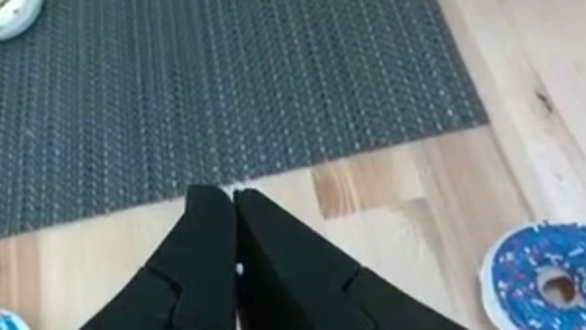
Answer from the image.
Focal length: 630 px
> How far away from the viewer does point (511, 212) sit? A rough figure will do. Don't use digits.
twenty-seven centimetres
> Estimate how far point (511, 212) lies from point (208, 327) in the physical scene. A rough figure will do. Don't use digits.
twenty-three centimetres
> camera distance: point (208, 327) less than point (173, 131)?
yes
> Point (515, 117) vs point (365, 294), which is nearer the lens?
point (365, 294)
